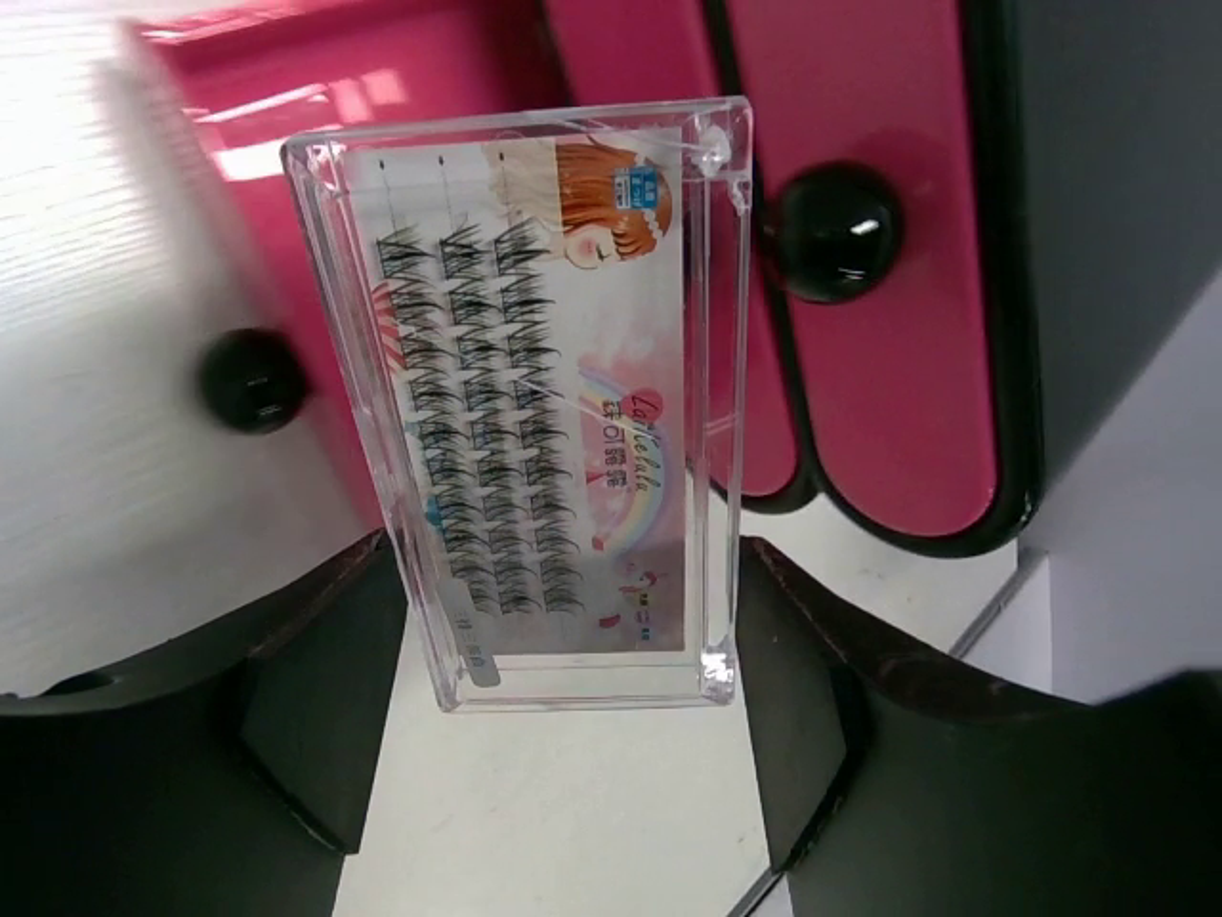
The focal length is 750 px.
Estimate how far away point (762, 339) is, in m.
0.210
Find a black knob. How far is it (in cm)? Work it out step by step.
Pixel: (837, 230)
Edge pixels: (837, 163), (837, 302)
Size in the image = 302 - 163 = 139 px
Real size ≈ 3.0 cm
Depth = focal length * real size / size in the image = 750 * 3.0 / 139 = 16.2 cm
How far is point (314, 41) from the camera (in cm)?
21.0
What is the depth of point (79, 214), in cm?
19.9
